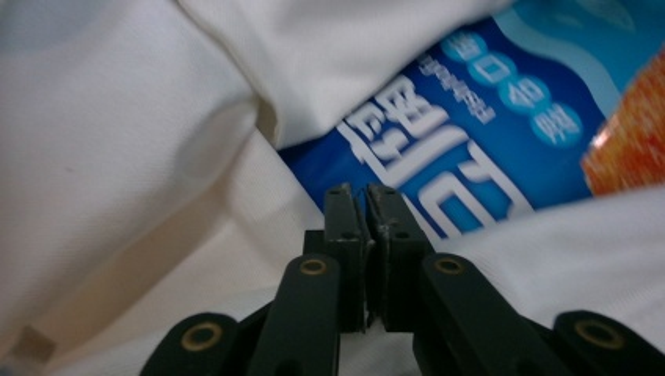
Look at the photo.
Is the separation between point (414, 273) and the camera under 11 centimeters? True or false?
True.

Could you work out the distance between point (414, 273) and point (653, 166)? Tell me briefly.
Best guess: 10.7 centimeters.

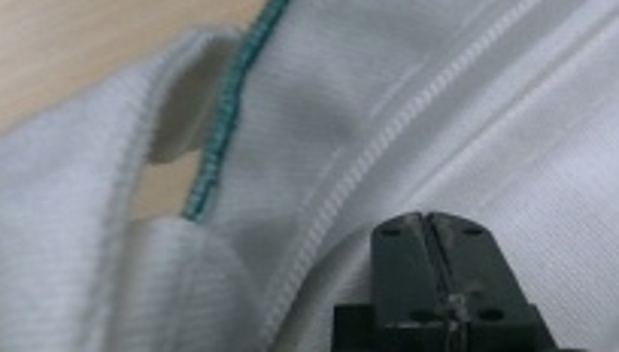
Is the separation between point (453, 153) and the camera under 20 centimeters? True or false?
True.

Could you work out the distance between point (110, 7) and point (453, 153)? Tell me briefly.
Best guess: 22.3 centimeters.

